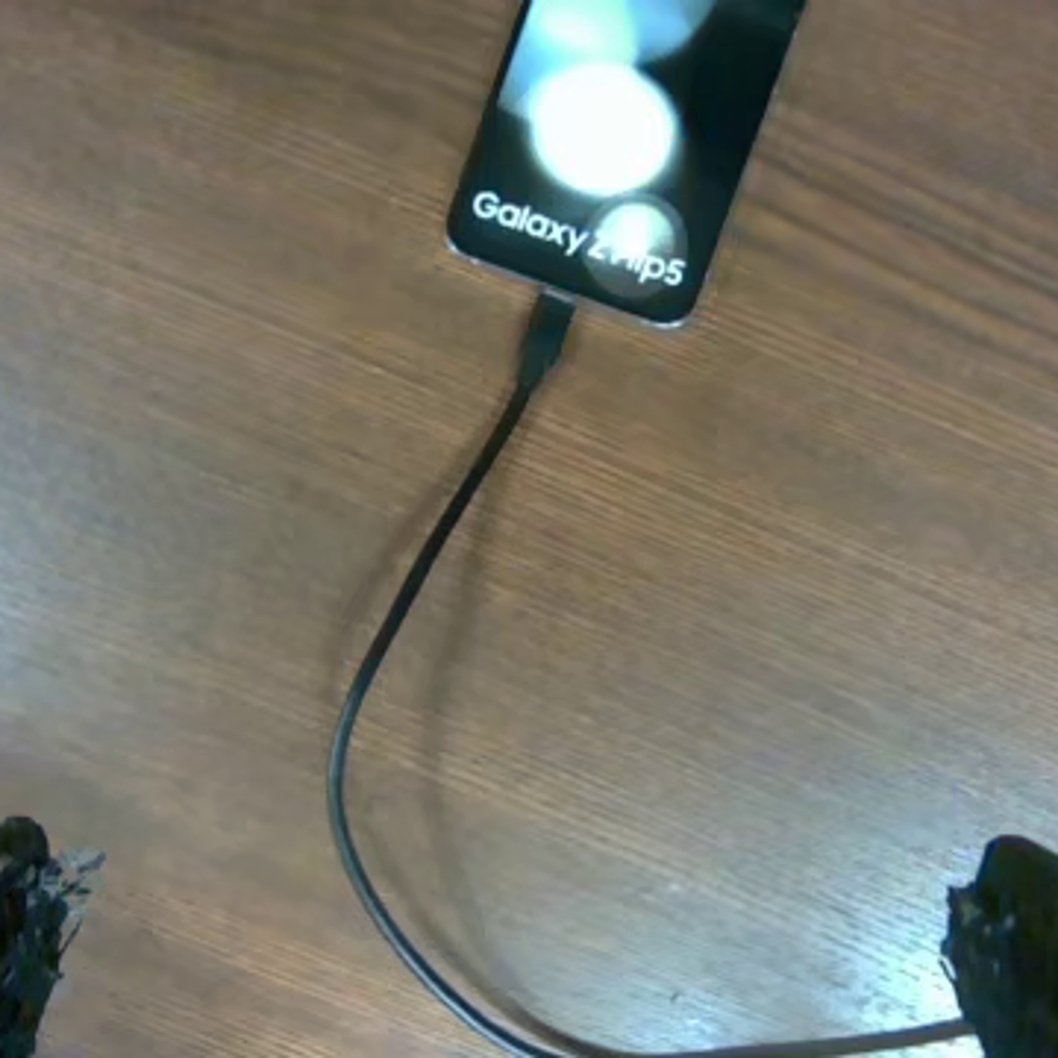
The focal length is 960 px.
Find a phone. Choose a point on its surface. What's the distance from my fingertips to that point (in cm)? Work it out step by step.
Where the fingertips would meet: pixel (518, 876), depth ≈ 9.5 cm
Phone: pixel (636, 77), depth ≈ 25.9 cm
Ahead = object depth − fingertip depth = 25.9 − 9.5 = 16.4 cm
Right of the fingertips ≈ 3.2 cm
Down from the fingertips ≈ -15.7 cm
Straight-line distance = √(ahead² + right² + down²) = √(16.4² + 3.2² + (-15.7)²) = 22.9 cm
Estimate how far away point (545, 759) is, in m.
0.275
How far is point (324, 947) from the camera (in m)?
0.281
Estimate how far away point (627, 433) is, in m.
0.268
